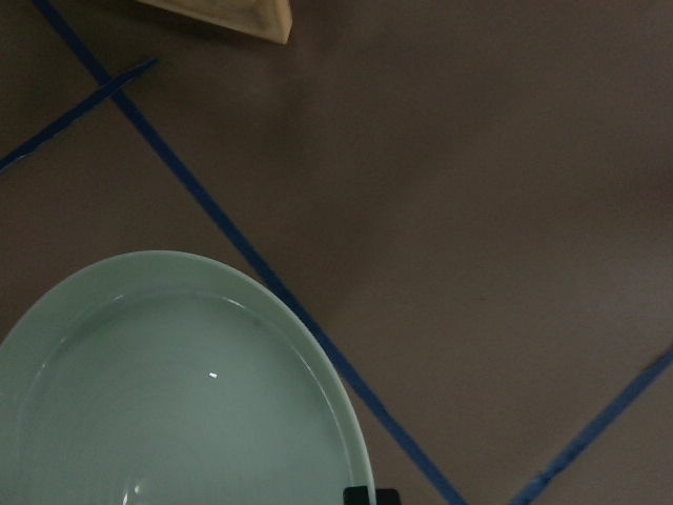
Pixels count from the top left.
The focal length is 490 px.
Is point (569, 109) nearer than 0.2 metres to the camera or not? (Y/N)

N.

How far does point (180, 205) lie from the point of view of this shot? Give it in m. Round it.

0.35 metres.

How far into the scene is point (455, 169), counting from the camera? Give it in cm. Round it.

35 centimetres.

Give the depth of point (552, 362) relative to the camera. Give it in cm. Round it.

33 centimetres.

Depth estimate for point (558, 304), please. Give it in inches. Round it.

13 inches.

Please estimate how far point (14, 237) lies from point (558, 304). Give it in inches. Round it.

15 inches.

